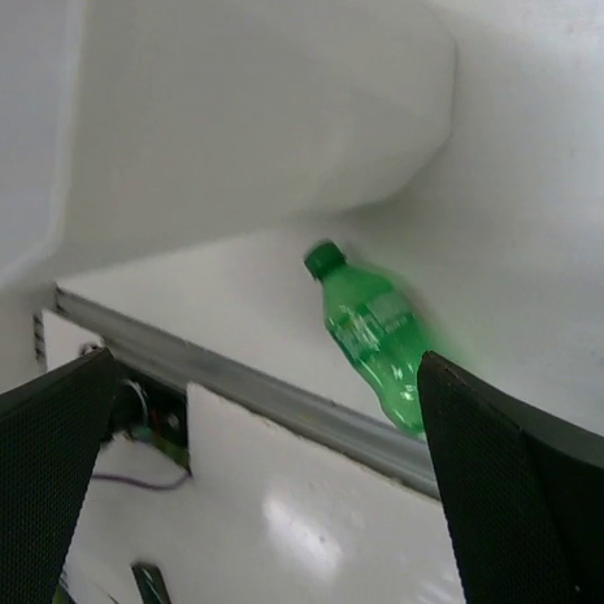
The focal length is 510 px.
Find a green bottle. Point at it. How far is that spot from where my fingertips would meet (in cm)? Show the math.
Where the fingertips would meet: pixel (265, 356), depth ≈ 14.9 cm
Green bottle: pixel (374, 325), depth ≈ 36.4 cm
Forward = object depth - fingertip depth = 36.4 - 14.9 = 21.5 cm
Right of the fingertips ≈ 6.9 cm
Down from the fingertips ≈ 0.1 cm
Total distance = √(forward² + right² + down²) = √(21.5² + 6.9² + 0.1²) = 22.6 cm
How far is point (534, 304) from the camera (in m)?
0.336
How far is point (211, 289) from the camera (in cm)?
56.0
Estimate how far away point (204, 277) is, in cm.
56.5
